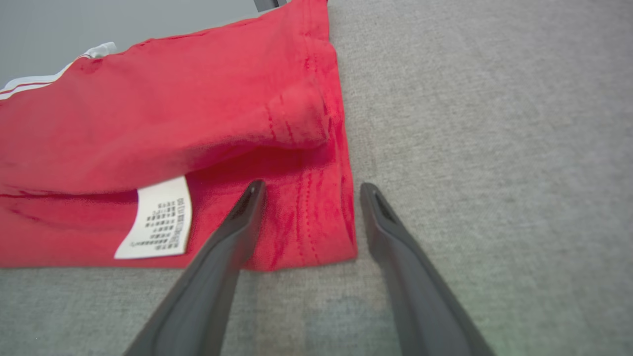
(1) Camera-to-point (147, 67) range, in inches?
Solution: 7.8
(2) nearer the camera? point (69, 317) or point (576, 25)
Solution: point (69, 317)
(3) Depth to point (372, 116), please. Answer in inches.
Solution: 4.6
(4) Measure point (372, 116) to point (544, 183), straight line. Answer in inches.
Solution: 2.8
(5) Would you say point (461, 139) lies more than 7 inches from where the camera is?
Solution: no
